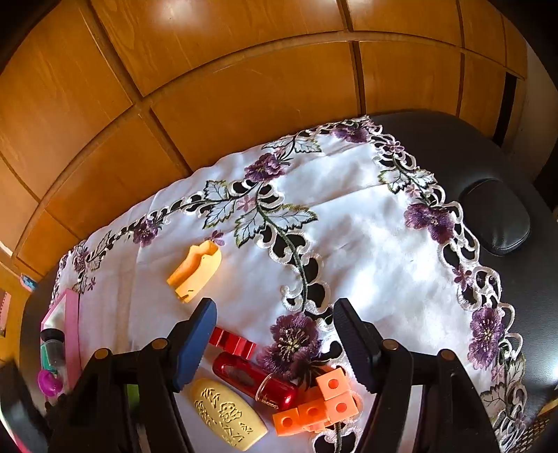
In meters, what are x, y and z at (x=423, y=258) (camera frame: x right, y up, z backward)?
(0.141, -0.014, -0.166)

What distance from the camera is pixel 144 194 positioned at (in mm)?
390

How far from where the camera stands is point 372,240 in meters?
0.191

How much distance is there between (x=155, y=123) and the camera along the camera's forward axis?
11.31 inches

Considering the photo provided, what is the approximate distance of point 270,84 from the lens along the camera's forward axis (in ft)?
0.949

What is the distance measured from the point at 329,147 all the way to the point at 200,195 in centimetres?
19.8

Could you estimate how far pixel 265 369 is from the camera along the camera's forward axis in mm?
156

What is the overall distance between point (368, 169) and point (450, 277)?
6.31 inches

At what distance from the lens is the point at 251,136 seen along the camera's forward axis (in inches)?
14.25

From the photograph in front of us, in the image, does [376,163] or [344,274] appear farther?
[376,163]

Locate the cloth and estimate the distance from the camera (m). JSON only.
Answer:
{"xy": [366, 237], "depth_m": 0.194}

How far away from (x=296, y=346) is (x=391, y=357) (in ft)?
0.362

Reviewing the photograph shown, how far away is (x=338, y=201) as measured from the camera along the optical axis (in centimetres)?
22.6

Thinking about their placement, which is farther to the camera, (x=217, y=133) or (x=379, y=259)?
(x=217, y=133)

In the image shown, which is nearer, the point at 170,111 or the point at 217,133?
the point at 170,111

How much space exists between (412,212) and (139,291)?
337mm

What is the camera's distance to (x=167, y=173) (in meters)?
0.374

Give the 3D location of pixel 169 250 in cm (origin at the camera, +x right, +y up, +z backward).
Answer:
(-13.7, -0.9, -25.7)

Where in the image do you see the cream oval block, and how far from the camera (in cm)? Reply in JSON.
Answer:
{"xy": [228, 414], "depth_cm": 11.9}
